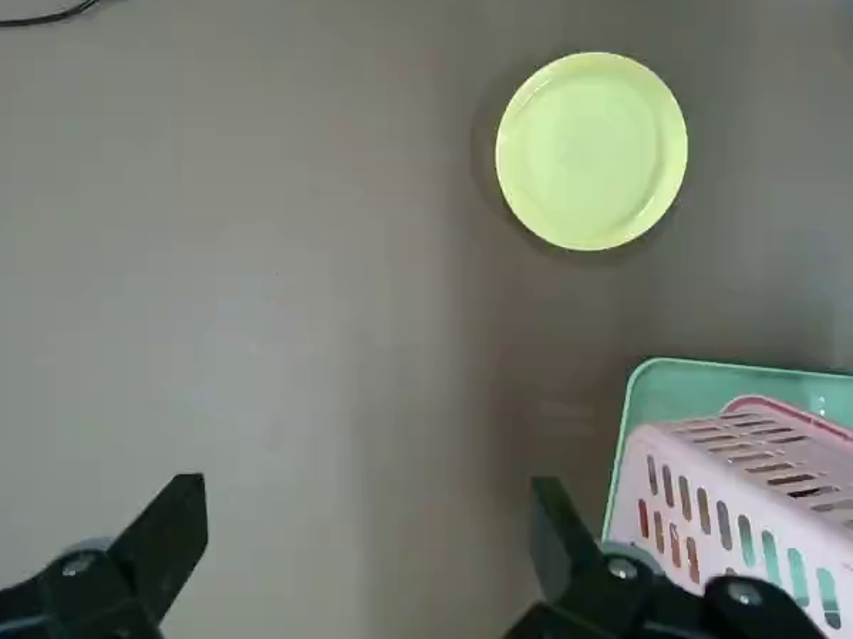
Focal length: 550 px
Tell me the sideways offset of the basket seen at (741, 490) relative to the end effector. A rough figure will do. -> 0.20 meters to the right.
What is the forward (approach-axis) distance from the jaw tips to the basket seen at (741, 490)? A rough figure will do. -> About 0.16 meters.
